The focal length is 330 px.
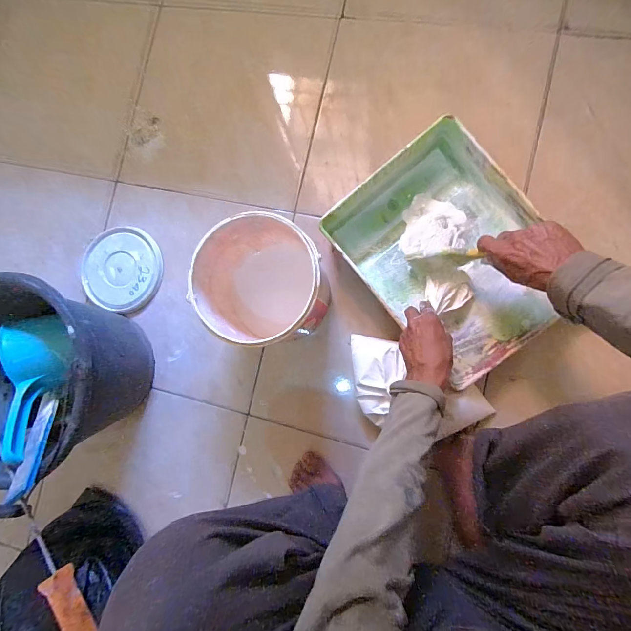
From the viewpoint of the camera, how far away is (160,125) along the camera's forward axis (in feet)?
2.291

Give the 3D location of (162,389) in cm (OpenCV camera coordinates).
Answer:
(-30.1, 14.7, 64.7)

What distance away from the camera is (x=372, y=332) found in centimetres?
59.3

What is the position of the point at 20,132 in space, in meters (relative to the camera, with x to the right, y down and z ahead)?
(-0.637, -0.395, 0.709)

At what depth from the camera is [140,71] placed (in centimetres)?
69.6

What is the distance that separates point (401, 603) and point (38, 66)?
44.70 inches

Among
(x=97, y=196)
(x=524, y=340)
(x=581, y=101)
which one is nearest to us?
(x=524, y=340)

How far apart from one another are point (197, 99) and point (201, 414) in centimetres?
64.9

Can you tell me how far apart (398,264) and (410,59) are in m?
0.399

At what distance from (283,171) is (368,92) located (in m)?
0.223

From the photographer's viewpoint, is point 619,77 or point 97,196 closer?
point 619,77

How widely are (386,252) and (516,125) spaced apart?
1.054ft

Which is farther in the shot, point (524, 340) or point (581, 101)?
point (581, 101)

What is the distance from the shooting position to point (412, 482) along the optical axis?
33.5cm

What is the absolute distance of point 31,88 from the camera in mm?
704

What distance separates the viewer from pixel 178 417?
647 mm

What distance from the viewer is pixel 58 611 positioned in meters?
0.413

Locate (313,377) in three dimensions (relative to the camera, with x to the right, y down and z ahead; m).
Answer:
(-0.003, 0.115, 0.612)

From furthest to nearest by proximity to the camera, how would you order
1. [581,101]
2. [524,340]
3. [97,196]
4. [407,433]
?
[97,196]
[581,101]
[524,340]
[407,433]

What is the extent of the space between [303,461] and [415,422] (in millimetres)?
301

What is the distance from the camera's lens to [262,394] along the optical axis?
627mm

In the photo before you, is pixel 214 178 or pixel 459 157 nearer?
pixel 459 157

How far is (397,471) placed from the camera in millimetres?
337
